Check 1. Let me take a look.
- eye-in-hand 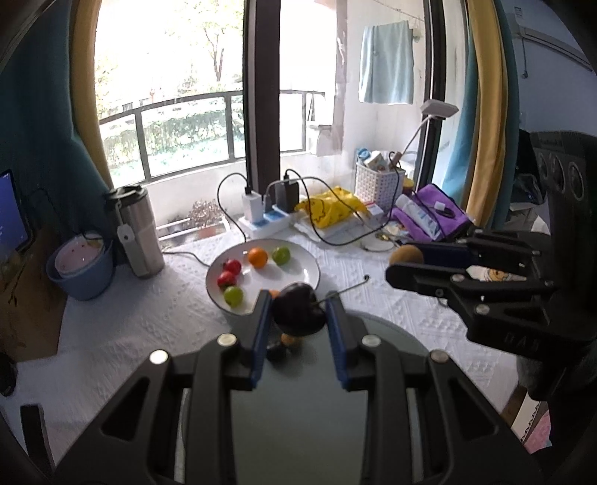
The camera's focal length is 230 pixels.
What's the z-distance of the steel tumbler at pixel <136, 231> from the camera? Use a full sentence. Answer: Along the camera's viewing axis, the steel tumbler at pixel <136, 231> is 31.2 cm out.
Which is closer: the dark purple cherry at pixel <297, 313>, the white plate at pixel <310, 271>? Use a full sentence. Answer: Depth-wise, of the dark purple cherry at pixel <297, 313> and the white plate at pixel <310, 271>, the nearer is the dark purple cherry.
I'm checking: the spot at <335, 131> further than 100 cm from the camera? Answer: Yep
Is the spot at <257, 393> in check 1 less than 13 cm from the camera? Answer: Nope
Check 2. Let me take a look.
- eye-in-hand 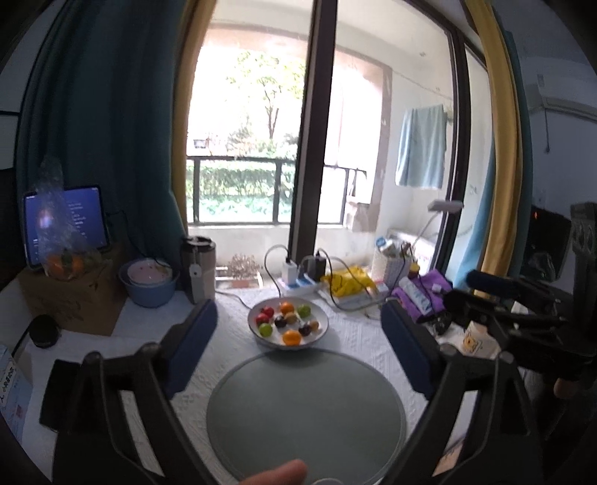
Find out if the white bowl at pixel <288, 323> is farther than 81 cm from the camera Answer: Nope
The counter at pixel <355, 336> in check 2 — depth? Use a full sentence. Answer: The camera sees the counter at pixel <355, 336> in check 2 at a depth of 47.7 cm.
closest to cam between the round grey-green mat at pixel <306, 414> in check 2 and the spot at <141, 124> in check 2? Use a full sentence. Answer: Of the round grey-green mat at pixel <306, 414> in check 2 and the spot at <141, 124> in check 2, the camera is closer to the round grey-green mat at pixel <306, 414> in check 2.
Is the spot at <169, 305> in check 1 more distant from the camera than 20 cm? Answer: Yep
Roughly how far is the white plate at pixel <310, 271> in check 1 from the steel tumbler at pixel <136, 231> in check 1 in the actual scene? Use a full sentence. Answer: The white plate at pixel <310, 271> in check 1 and the steel tumbler at pixel <136, 231> in check 1 are 29.9 cm apart.
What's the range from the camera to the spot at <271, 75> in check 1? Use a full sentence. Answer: The spot at <271, 75> in check 1 has a depth from the camera of 41.8 cm.
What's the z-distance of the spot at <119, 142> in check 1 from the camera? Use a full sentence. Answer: The distance between the lens and the spot at <119, 142> in check 1 is 126.7 cm.
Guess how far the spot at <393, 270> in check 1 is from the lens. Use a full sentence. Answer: Along the camera's viewing axis, the spot at <393, 270> in check 1 is 13.2 cm out.
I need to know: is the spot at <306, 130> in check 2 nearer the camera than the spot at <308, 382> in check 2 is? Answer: Nope
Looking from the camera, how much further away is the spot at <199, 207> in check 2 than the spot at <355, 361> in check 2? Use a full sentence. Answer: Measured from the camera, the spot at <199, 207> in check 2 sits behind the spot at <355, 361> in check 2 by 152.4 cm.
